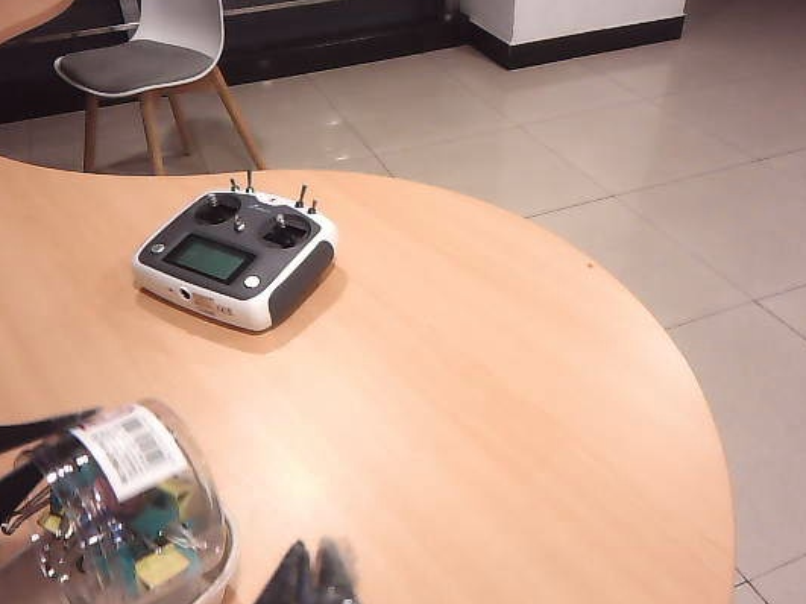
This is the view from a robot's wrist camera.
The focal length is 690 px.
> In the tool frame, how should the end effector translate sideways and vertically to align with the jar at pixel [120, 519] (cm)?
left: 11.4 centimetres and down: 18.4 centimetres
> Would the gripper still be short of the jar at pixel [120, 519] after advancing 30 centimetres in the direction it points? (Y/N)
N
